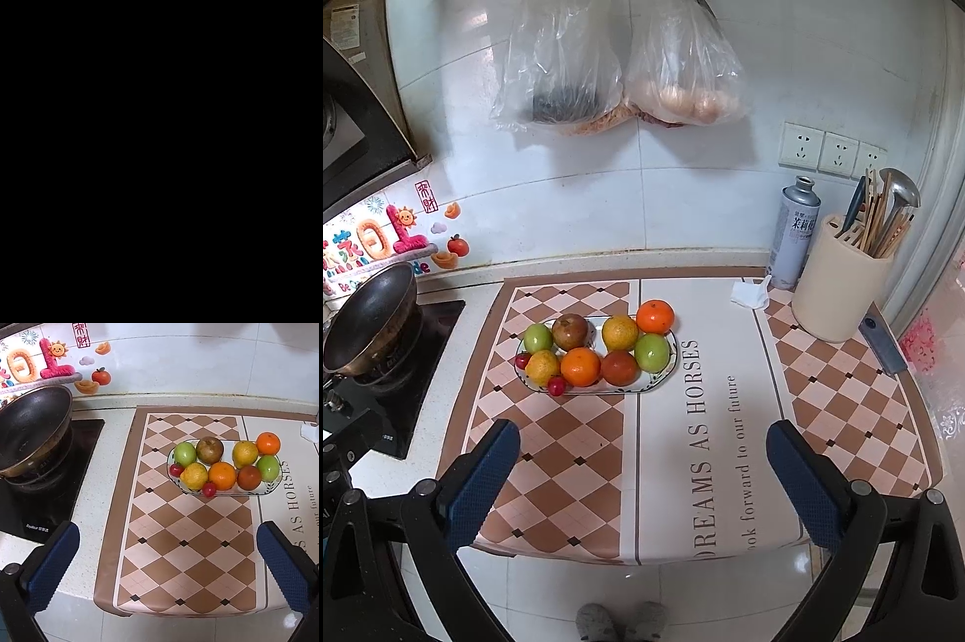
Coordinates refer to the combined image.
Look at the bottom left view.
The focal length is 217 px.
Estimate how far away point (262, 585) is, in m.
0.34
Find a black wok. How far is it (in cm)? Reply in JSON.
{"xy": [24, 431], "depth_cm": 55.0}
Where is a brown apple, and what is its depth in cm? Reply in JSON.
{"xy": [210, 449], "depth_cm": 48.0}
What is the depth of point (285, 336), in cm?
45.5
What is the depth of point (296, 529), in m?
0.41
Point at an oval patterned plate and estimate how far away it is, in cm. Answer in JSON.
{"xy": [271, 489], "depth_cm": 44.5}
